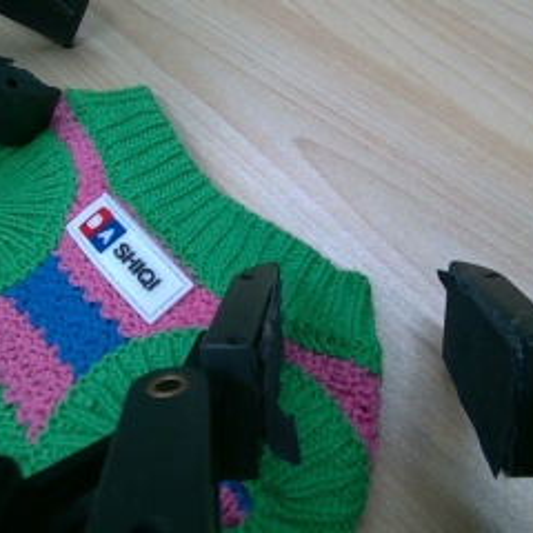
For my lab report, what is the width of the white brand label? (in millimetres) About 14 millimeters across.
